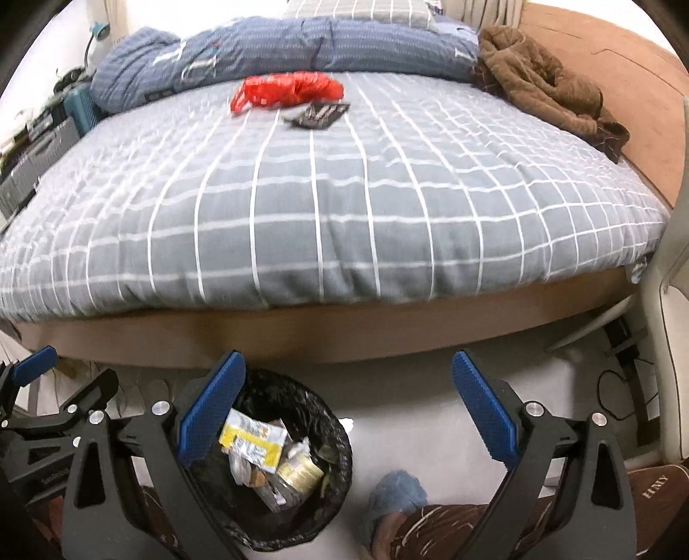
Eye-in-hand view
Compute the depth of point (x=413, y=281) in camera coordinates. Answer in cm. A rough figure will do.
approx. 21 centimetres
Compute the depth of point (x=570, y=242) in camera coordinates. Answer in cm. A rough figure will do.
approx. 22 centimetres
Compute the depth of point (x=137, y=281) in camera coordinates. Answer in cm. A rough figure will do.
approx. 18 centimetres
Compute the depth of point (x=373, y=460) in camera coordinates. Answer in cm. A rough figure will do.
approx. 50 centimetres
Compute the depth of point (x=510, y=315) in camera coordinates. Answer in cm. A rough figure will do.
approx. 35 centimetres
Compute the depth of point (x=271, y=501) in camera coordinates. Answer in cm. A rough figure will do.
approx. 34 centimetres
